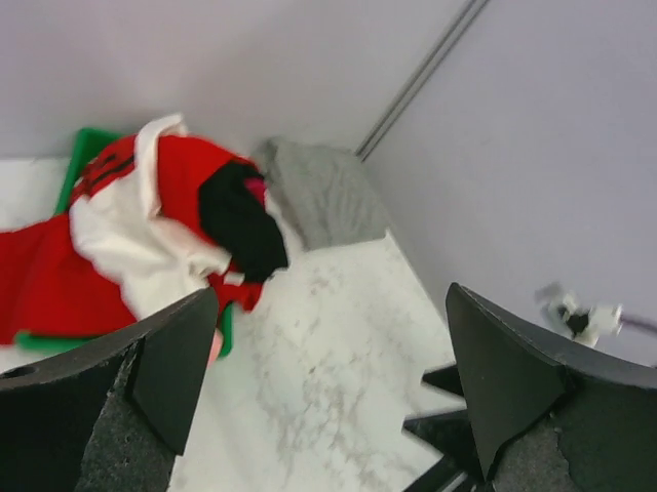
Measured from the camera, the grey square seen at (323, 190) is 86.3 centimeters away.
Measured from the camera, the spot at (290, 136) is 89.0 centimeters away.
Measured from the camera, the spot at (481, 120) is 81.7 centimeters away.
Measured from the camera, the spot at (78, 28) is 50.3 centimeters away.
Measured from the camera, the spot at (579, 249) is 71.7 centimeters away.
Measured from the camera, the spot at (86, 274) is 49.4 centimeters away.
